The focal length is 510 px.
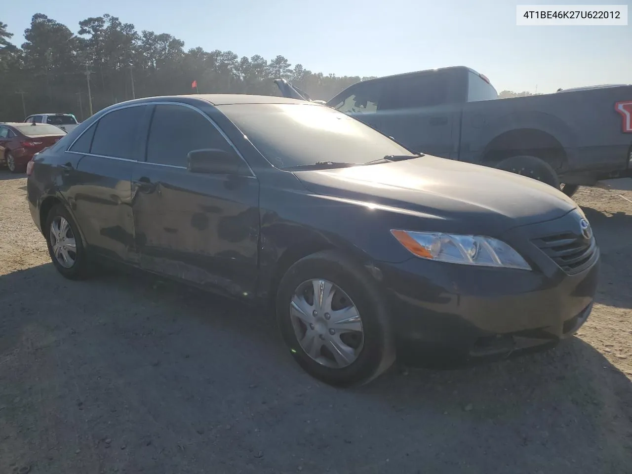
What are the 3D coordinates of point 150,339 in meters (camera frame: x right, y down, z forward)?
(-1.13, 0.70, 3.47)

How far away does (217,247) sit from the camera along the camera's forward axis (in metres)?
3.28

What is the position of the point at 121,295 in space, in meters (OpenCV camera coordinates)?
(-1.66, 0.50, 4.34)

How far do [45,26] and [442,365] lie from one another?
79.5 metres

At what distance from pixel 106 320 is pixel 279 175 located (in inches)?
72.3

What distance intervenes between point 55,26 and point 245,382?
80.5 m

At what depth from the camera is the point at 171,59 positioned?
69.9 m

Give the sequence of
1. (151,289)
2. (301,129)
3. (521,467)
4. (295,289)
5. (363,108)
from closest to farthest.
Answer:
(521,467) < (295,289) < (301,129) < (151,289) < (363,108)

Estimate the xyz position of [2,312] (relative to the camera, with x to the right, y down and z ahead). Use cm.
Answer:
(-247, 60, 398)

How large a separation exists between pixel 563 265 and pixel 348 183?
3.95ft

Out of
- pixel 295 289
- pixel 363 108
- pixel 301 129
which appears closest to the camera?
pixel 295 289

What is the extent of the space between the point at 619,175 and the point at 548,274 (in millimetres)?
4370

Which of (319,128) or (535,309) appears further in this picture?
(319,128)

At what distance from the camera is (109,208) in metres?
4.07

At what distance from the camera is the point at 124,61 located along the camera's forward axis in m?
68.5

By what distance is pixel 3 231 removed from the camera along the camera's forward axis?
7.02m

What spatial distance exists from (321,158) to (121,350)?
182cm

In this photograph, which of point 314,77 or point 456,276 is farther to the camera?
point 314,77

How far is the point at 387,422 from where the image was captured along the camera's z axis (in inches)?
99.0

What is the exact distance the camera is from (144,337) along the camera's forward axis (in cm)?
349

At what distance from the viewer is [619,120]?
564cm

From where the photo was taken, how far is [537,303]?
2428mm

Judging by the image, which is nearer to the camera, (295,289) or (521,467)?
(521,467)
